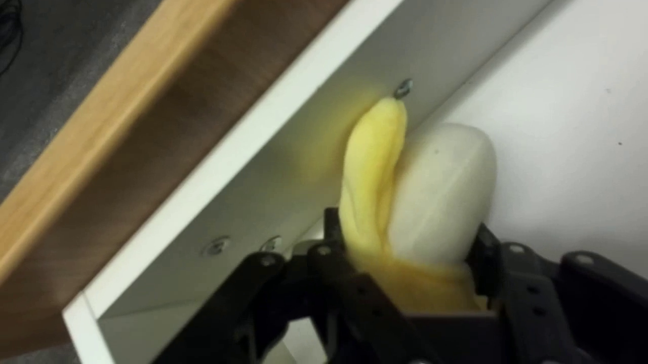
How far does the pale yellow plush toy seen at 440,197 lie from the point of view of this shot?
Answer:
13.3 cm
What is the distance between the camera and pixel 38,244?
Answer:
10.4 cm
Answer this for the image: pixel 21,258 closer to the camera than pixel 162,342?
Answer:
yes
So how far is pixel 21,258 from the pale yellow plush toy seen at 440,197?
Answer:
13.1 cm
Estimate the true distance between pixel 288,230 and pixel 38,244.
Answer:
9.8 cm
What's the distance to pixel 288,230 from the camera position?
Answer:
18.0 cm
